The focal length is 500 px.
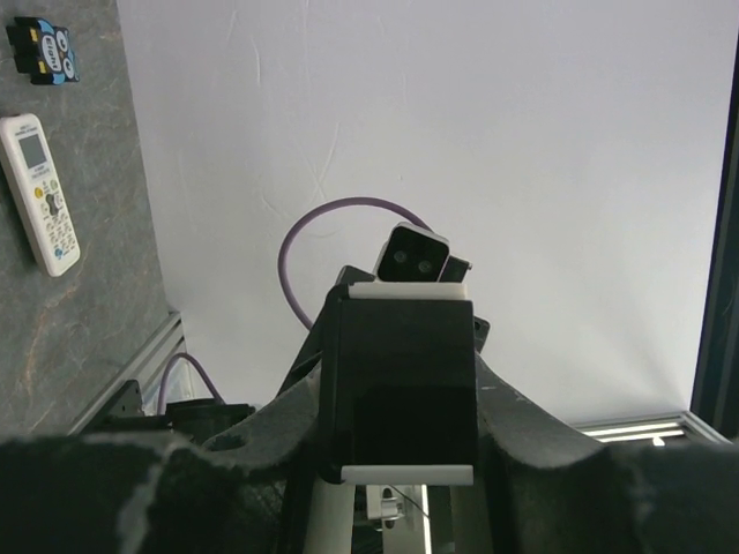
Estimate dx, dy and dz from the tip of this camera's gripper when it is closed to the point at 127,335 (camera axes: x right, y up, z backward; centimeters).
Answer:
(-30.3, -5.2, -47.9)

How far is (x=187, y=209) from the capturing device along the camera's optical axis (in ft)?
2.523

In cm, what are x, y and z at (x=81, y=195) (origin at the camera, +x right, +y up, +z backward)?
(-29.9, 8.5, -54.1)

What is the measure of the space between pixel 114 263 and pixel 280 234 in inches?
9.88

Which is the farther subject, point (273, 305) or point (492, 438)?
point (273, 305)

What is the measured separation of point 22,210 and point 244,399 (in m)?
0.535

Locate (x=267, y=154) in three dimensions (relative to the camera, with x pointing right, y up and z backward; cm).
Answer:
(-15.1, 18.4, -75.9)

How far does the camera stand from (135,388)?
622 mm

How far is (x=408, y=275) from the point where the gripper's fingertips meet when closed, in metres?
0.197

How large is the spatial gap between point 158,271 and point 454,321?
29.16 inches

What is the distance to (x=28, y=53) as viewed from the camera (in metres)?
0.447

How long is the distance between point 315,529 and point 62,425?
0.505m

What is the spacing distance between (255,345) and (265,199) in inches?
9.70

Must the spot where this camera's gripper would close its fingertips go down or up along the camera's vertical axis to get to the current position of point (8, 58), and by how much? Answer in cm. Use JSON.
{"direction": "up", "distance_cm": 20.1}

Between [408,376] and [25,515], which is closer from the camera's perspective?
[25,515]

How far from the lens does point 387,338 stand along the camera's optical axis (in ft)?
0.255

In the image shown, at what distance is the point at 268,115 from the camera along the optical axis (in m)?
0.745

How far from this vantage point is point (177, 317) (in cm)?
81.2

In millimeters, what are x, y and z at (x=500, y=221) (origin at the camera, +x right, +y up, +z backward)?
(217, 93, -811)

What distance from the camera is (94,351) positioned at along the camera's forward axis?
0.545 m

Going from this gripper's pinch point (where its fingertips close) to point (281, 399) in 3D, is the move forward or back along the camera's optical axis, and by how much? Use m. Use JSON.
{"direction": "back", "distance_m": 0.054}

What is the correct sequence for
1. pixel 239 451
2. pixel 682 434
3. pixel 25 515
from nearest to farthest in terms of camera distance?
pixel 25 515, pixel 239 451, pixel 682 434

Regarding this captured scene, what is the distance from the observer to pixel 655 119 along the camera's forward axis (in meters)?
0.773

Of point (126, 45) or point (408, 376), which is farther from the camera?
point (126, 45)

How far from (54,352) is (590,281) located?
0.775 m

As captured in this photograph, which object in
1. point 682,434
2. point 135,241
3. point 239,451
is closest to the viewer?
point 239,451

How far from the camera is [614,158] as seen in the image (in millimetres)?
788
